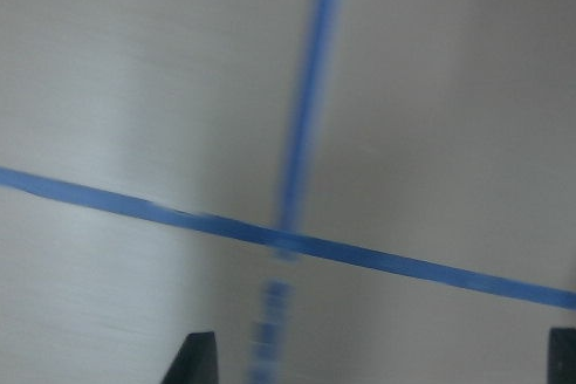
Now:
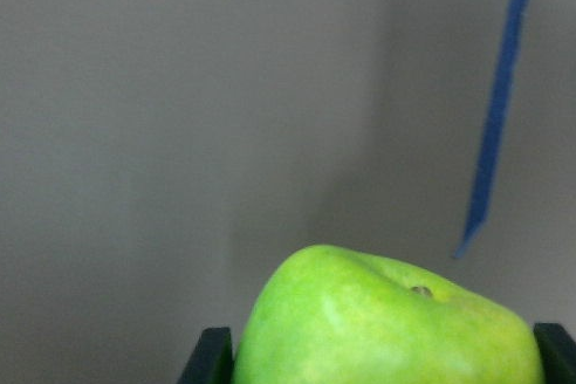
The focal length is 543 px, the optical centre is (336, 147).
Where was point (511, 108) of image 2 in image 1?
out of view
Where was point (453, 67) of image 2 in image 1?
out of view
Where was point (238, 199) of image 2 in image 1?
out of view
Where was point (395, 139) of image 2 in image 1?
out of view
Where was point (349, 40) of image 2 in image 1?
out of view
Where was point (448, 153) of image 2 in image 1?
out of view
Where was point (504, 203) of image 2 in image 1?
out of view
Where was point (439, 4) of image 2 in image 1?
out of view
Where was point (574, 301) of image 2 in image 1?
out of view
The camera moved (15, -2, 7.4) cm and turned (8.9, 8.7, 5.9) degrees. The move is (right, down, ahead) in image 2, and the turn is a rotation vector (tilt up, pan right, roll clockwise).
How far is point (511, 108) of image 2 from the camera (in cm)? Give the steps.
Match in image 1: out of view, so can't triangulate
Depth ≈ 25.1 cm
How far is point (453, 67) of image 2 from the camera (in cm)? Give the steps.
Match in image 1: out of view, so can't triangulate
Depth ≈ 24.4 cm
